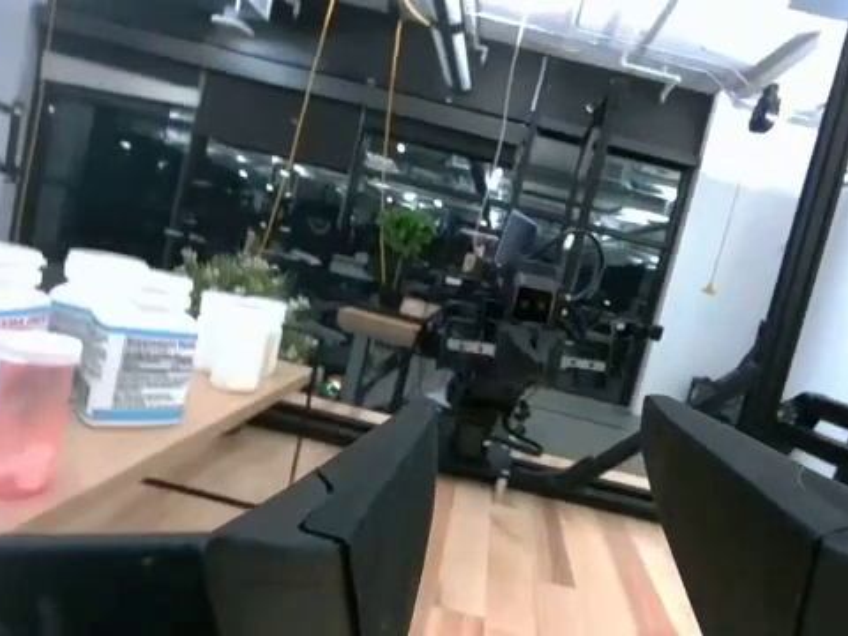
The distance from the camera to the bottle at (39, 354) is 21.6 cm.
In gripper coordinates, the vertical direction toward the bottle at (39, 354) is down.
